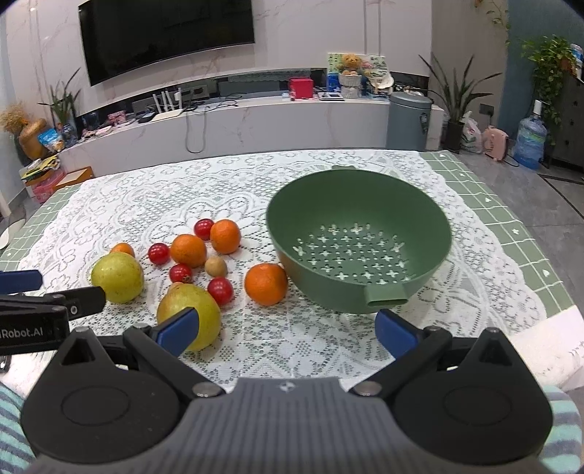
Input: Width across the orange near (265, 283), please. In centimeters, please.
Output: 4.6 centimeters.
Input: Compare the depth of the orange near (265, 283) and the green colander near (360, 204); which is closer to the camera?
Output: The orange.
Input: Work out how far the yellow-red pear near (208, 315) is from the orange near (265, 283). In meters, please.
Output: 0.065 meters.
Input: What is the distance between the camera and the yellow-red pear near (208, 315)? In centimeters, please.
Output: 23.3 centimeters.
